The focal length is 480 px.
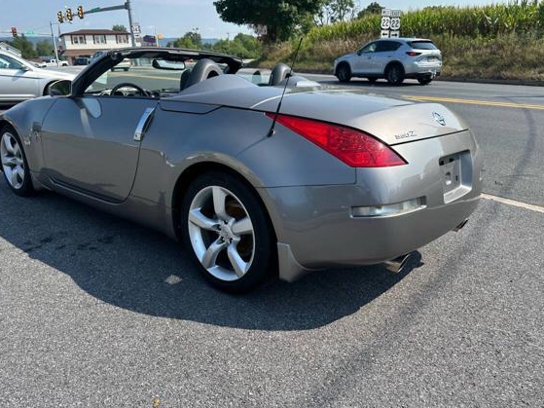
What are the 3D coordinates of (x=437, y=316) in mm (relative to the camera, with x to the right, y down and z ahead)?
(887, 606, 2591)

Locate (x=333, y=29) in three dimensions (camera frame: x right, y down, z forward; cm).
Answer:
(403, -1149, 3167)

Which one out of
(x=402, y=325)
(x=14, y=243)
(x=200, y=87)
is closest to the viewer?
(x=402, y=325)

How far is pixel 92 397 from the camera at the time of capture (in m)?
1.99

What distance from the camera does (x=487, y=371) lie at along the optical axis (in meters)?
2.16

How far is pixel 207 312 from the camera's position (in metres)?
2.64

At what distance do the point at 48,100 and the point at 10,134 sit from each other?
0.74m

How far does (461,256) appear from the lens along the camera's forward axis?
3319mm

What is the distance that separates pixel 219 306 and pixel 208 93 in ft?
4.18

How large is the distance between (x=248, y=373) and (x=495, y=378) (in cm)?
108

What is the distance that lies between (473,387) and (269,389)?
2.86 ft

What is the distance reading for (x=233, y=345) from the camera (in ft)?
7.73

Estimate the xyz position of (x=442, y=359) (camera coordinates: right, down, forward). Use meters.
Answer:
(0.79, 0.72, 2.24)

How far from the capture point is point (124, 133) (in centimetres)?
318

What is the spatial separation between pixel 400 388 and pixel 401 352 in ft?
0.87

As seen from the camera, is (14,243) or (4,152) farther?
(4,152)

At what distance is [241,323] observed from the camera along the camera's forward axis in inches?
99.9

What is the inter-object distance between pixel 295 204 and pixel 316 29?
110ft

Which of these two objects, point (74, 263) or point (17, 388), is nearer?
point (17, 388)

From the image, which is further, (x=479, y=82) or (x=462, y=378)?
(x=479, y=82)

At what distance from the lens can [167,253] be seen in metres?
3.40

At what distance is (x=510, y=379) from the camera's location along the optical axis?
2.10m

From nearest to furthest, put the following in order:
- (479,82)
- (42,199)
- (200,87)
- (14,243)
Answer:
(200,87) → (14,243) → (42,199) → (479,82)
